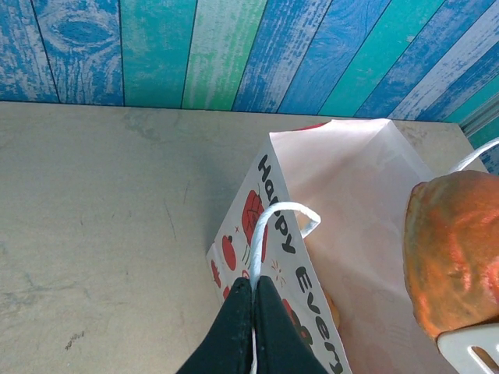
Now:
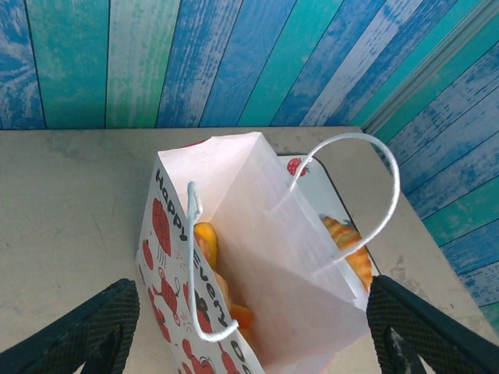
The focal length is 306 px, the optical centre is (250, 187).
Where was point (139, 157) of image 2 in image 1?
[214, 141]
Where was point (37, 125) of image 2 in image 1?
[116, 102]
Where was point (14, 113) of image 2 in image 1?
[96, 88]
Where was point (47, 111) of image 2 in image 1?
[128, 87]
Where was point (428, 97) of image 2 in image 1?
out of view
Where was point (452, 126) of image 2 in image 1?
out of view
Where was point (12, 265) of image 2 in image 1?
[85, 245]
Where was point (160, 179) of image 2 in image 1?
[265, 168]
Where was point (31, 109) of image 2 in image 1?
[112, 84]
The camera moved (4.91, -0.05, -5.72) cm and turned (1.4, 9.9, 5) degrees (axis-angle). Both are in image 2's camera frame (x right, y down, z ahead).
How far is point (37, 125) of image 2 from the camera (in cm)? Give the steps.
Match in image 1: (116, 102)
Lens distortion: small
Corrected for the turn = (116, 102) rotated by (-1.4, -9.9, -5) degrees = (41, 117)
Parallax in y = 117 - 125 = -8 px, too small to triangulate
Estimated depth ~ 51.8 cm
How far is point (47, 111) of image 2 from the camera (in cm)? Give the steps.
Match in image 1: (128, 87)
Lens distortion: small
Corrected for the turn = (128, 87) rotated by (-1.4, -9.9, -5) degrees = (54, 101)
Parallax in y = 101 - 111 = -10 px
Pixels from centre = 101 - 187 = -86 px
Depth = (focal length * move down - pixels from centre * move ahead) / parallax = (306 * (-0.05) - (-86) * (-5.72)) / (-10) = (-15.3 - 491.92) / (-10) = -507.22 / (-10) = 50.7 cm
